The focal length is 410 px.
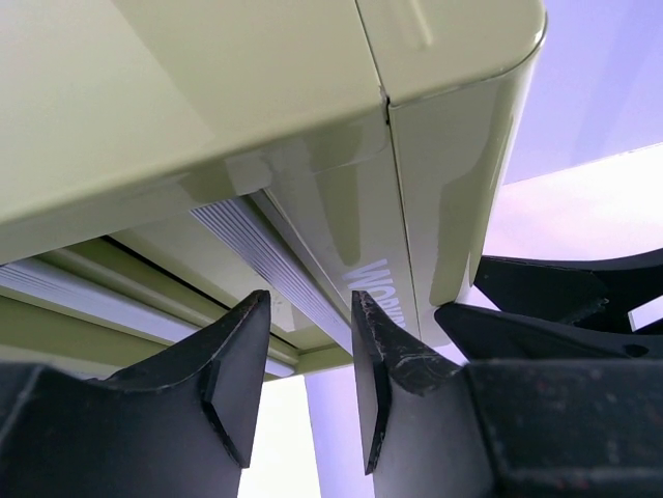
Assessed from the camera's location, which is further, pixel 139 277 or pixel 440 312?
pixel 440 312

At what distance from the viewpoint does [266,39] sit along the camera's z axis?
0.080 metres

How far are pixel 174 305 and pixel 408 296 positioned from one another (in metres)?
0.100

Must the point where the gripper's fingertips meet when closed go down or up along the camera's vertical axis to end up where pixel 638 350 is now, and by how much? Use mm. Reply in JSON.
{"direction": "down", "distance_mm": 21}

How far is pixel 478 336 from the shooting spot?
0.194m

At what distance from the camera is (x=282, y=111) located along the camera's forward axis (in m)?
0.076

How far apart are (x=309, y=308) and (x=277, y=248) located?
61mm

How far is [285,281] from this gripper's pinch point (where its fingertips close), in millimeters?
13

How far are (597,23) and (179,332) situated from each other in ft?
1.812

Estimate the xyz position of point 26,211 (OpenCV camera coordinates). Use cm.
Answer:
(-6.2, -0.9, 8.4)

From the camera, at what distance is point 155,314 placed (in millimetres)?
158

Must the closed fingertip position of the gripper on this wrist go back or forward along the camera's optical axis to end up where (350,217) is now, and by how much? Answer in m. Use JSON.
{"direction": "back", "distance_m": 0.040}

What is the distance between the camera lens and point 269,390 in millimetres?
468

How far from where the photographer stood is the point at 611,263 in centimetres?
21.9

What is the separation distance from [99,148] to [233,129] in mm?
30

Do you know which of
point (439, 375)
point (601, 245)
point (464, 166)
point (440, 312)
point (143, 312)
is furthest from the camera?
point (601, 245)

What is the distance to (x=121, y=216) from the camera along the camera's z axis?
8.9 cm

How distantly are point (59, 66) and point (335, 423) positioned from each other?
2.042ft

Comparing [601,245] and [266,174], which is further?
[601,245]

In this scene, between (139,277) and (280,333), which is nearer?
(139,277)

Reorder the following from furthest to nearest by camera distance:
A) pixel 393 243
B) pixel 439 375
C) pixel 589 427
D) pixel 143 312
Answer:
1. pixel 143 312
2. pixel 393 243
3. pixel 439 375
4. pixel 589 427

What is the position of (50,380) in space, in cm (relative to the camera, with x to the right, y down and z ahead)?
(-2.7, 1.3, 4.0)

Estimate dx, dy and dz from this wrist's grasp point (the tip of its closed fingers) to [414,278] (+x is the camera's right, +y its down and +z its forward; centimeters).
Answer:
(4.2, -0.7, 1.2)

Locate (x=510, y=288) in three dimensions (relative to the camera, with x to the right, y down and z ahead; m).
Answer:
(0.111, 0.021, 0.242)

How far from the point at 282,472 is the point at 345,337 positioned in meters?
0.286

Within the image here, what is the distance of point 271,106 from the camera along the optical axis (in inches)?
3.01

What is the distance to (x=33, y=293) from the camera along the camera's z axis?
0.385ft
